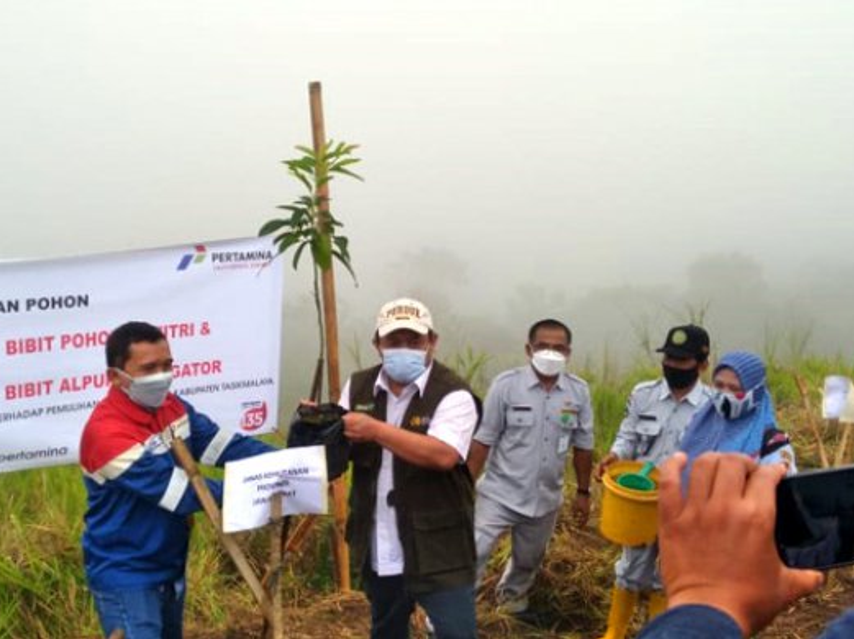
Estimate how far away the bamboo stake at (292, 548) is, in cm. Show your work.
Edge pixels: (302, 516), (267, 581)
Real size ≈ 34.6 cm
Size in the image = √((302 - 267)² + (581 - 516)²) = 74 px
Focal length ≈ 830 px
Depth = focal length · real size / size in the image = 830 · 34.6 / 74 = 388.1 cm
